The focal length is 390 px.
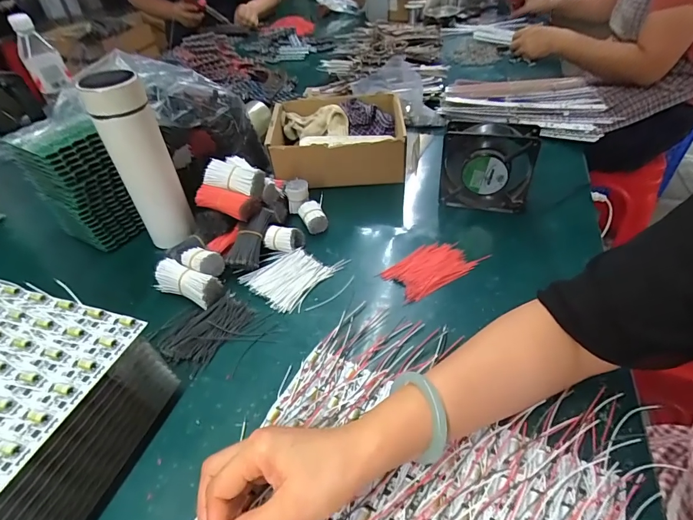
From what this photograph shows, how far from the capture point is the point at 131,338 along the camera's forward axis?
33.2 centimetres

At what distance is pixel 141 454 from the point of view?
357mm

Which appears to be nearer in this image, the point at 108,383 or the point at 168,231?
the point at 108,383

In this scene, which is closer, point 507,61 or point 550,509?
point 550,509

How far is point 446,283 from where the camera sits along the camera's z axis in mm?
475

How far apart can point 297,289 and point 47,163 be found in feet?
1.12

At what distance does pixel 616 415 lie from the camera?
1.130 feet

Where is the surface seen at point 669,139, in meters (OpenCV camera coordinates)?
(0.857, -0.319, 1.033)

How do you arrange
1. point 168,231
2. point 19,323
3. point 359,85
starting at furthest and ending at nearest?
point 359,85
point 168,231
point 19,323

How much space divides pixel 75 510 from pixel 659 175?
1417 millimetres

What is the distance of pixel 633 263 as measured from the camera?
29.6cm

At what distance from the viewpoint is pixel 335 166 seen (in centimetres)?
62.8

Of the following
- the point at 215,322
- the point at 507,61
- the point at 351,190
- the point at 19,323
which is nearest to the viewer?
the point at 19,323

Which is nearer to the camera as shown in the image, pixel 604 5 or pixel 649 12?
pixel 649 12

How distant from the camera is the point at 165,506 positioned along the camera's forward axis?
0.32 metres

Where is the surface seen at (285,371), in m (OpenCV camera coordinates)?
(-0.064, 0.117, 0.407)

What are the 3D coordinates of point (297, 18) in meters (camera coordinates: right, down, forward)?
(-0.214, -1.064, 1.718)

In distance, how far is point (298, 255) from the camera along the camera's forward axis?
1.701ft

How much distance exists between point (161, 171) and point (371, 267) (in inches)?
11.79

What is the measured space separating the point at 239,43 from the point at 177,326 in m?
1.42

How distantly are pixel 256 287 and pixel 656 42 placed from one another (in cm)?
100.0

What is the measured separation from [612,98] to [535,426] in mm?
951

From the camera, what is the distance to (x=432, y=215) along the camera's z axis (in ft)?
1.90
